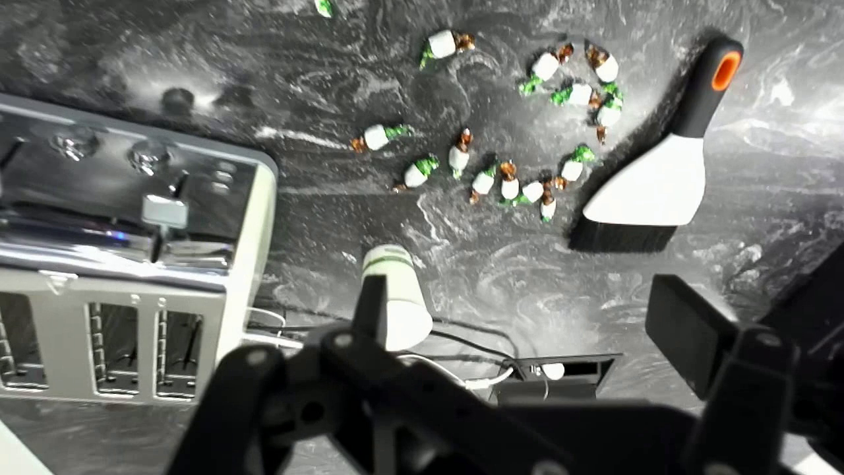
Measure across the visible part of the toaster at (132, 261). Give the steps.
Real size ≈ 26.7 cm
Endpoints: (125, 403), (139, 125)
Size in the image = √((139 - 125)² + (403 - 125)²) = 278 px
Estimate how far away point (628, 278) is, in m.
0.723
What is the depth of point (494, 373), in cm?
85.5
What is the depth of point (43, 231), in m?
0.361
